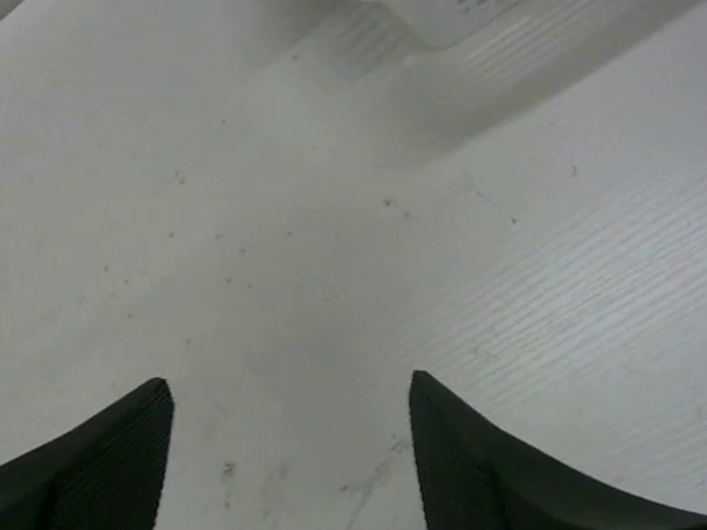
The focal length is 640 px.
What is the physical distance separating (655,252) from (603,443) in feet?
0.30

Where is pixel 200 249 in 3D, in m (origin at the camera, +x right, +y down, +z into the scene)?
(-0.094, -0.009, 0.390)

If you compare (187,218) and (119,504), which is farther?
(187,218)

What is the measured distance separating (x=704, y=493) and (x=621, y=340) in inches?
2.83

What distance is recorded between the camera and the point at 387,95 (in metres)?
0.38

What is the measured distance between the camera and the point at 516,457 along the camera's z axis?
9.4cm

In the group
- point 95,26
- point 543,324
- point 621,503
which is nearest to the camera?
point 621,503

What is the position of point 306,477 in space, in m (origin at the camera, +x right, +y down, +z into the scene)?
(-0.025, 0.111, 0.327)

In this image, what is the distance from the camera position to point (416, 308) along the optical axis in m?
0.34

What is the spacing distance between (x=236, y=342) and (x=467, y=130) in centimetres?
17.3

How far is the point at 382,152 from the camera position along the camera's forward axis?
0.37m

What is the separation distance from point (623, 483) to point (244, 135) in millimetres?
285

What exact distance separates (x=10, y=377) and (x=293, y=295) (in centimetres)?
21.3

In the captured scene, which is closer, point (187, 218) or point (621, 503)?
point (621, 503)

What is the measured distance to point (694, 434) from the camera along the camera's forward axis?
0.915 feet

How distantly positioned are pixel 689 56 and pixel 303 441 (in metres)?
0.27

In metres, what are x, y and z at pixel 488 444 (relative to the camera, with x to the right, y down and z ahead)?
(0.021, 0.028, 0.099)

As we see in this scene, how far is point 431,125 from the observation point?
0.36 m

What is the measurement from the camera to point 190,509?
34.3 centimetres

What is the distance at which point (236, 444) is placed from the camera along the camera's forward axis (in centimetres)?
34.5

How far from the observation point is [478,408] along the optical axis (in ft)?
1.02

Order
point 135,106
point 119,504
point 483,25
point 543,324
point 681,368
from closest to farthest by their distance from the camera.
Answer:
1. point 119,504
2. point 681,368
3. point 543,324
4. point 483,25
5. point 135,106

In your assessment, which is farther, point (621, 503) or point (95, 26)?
point (95, 26)
